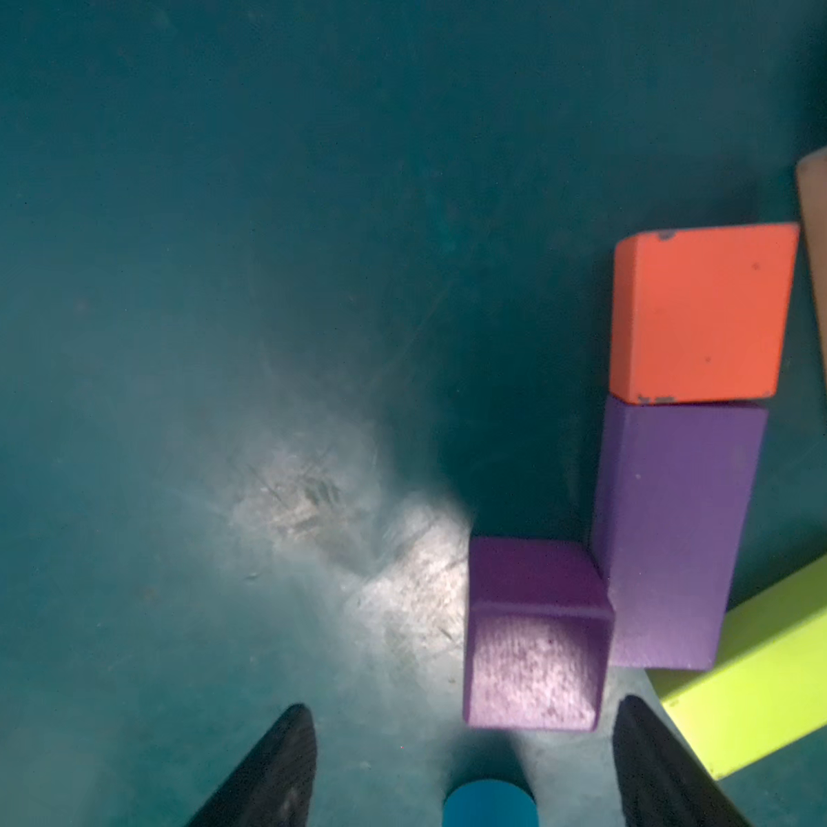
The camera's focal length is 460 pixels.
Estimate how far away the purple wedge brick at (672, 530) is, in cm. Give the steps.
True span ~ 5.9 cm
Opposite edges: (658, 667), (686, 404)
Span in the image = sqrt((686 - 658)**2 + (667 - 404)**2) = 264 px
Distance from the camera = focal length * true span / span in the image = 460 * 5.9 / 264 = 10.3 cm
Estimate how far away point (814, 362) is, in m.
0.104
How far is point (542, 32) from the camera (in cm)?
8.8
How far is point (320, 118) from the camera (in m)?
0.093
